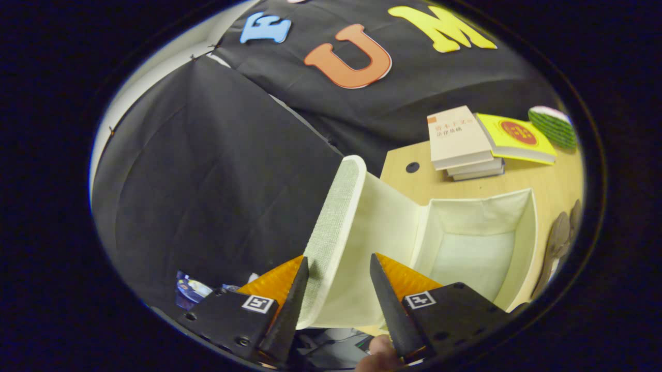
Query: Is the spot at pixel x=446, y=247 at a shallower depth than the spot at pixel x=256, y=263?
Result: yes
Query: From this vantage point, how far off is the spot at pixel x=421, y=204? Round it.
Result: 19 in
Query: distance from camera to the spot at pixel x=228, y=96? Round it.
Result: 23 in
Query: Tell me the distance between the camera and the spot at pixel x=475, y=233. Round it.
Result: 11 in
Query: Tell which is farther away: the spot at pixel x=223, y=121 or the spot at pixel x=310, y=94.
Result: the spot at pixel x=310, y=94
